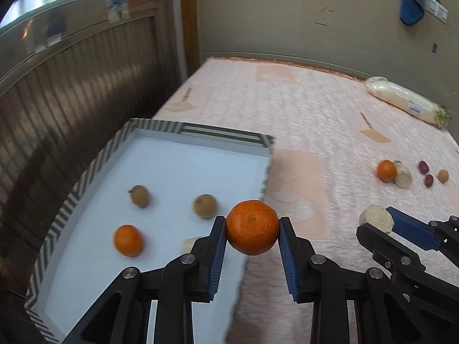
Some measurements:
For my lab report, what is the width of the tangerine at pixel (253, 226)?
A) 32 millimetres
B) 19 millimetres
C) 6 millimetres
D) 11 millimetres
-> A
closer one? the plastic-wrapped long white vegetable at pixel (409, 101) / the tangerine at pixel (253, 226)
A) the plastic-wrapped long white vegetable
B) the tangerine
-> B
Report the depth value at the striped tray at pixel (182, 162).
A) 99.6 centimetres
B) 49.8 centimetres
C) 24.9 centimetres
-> C
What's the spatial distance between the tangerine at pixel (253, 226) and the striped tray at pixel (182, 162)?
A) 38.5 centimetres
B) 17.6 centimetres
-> B
